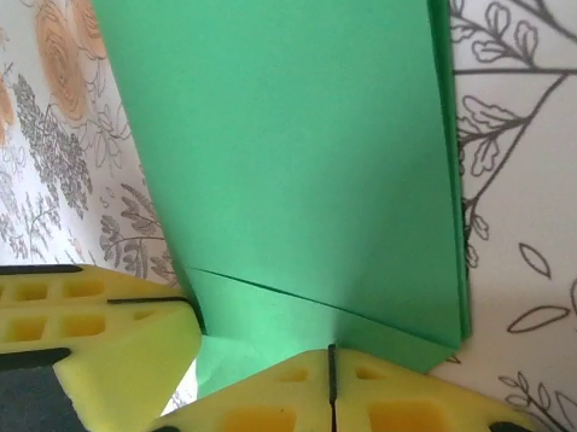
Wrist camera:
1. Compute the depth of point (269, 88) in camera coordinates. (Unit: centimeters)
Approximately 8 cm
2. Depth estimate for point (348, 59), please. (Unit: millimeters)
Approximately 66 mm
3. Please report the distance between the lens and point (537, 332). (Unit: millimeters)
Approximately 59 mm
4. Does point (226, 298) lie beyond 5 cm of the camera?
Yes
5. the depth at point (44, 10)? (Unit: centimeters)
Approximately 16 cm
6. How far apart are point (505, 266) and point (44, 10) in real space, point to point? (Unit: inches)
Approximately 7 in
